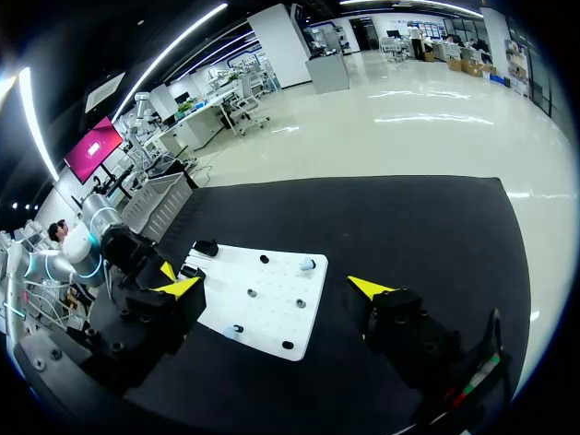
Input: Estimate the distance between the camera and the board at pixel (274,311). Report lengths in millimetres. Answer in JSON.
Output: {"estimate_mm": 254}
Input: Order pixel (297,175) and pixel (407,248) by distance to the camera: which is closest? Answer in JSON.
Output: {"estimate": "pixel (407,248)"}
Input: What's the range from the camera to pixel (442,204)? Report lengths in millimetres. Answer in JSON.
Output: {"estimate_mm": 264}
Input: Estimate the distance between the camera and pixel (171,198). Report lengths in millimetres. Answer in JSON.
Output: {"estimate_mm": 516}
